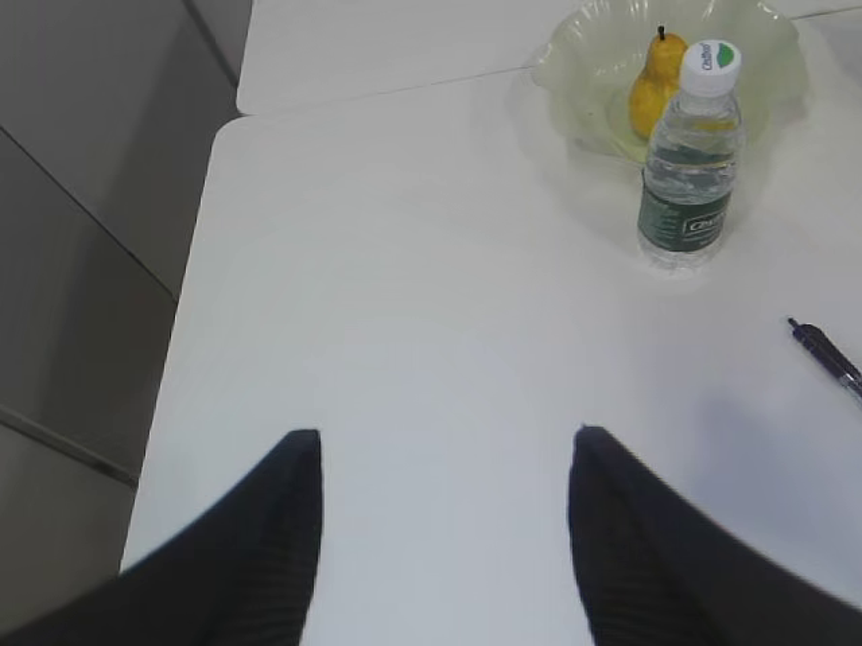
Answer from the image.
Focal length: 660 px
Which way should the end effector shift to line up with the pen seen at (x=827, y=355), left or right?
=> Right
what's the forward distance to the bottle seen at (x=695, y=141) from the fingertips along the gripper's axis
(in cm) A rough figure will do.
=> 32 centimeters
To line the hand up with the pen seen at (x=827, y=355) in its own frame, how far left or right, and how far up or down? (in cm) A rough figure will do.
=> Right 26 centimeters; down 12 centimeters
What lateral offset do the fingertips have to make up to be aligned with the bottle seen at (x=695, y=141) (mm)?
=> Right 159 millimeters
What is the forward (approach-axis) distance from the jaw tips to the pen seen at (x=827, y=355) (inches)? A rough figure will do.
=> 12 inches
